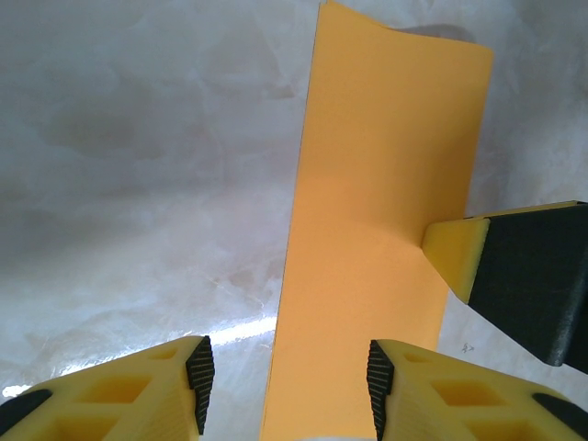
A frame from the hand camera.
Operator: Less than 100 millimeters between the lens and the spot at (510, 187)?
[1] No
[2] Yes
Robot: 1
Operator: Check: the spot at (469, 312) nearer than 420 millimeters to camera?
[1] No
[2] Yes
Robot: 2
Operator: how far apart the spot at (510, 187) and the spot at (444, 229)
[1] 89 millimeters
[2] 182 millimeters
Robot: 1
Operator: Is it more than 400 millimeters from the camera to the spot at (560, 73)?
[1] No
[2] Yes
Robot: 1
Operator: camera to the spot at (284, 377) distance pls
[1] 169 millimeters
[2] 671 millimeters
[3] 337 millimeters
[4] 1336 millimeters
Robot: 1
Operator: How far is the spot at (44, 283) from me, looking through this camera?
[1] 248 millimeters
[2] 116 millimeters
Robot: 2
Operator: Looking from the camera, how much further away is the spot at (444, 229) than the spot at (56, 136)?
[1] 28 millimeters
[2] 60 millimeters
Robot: 2
